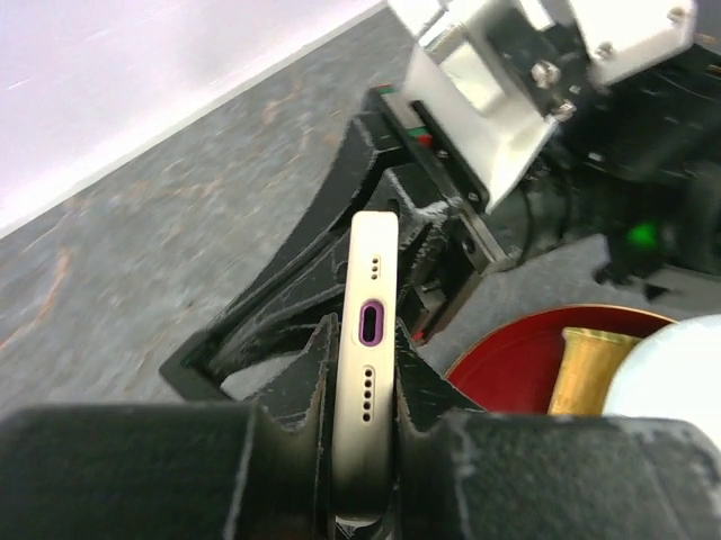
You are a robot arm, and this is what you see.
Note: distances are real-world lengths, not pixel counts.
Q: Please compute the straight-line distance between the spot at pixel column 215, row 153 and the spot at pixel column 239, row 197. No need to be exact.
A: 0.07 metres
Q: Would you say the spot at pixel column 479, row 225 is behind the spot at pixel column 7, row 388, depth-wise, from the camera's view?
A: no
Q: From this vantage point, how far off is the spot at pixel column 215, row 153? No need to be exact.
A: 0.49 metres
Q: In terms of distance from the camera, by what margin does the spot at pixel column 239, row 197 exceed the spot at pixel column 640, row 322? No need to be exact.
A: 0.11 metres
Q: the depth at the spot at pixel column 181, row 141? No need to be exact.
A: 0.50 metres
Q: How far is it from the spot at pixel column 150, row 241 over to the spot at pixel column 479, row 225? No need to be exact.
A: 0.38 metres
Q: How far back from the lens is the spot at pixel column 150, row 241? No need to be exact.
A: 0.43 metres
